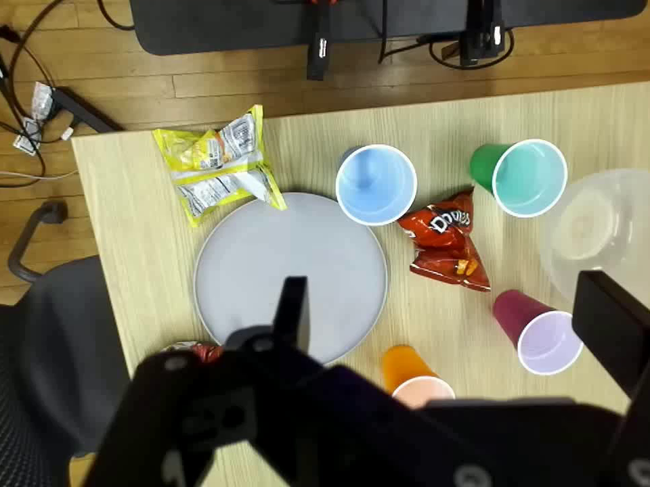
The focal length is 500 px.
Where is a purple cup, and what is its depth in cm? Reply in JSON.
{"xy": [535, 325], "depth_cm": 69.2}
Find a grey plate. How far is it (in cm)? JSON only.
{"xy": [267, 244], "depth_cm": 67.5}
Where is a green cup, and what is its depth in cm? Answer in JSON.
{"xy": [521, 170], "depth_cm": 64.6}
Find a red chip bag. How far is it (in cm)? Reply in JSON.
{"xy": [439, 225], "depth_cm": 65.6}
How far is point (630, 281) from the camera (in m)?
0.764
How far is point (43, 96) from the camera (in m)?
1.272
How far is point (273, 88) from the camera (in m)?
1.360
